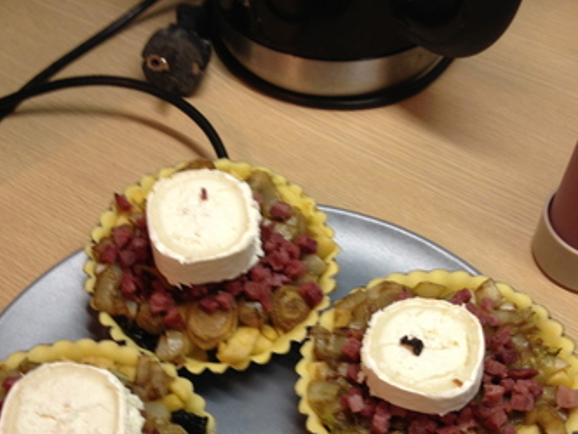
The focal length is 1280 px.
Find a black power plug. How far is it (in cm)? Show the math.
Pixel: (178, 53)
Endpoints: (164, 89), (195, 6)
Size in pixels = √((195 - 164)² + (89 - 6)²) = 89 px
Physical size ≈ 4.2 cm
Distance from the camera = focal length · physical size / size in pixels = 1280 · 4.2 / 89 = 60.4 cm
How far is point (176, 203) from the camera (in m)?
0.509
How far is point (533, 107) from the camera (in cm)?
61.3
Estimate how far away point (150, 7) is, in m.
0.650
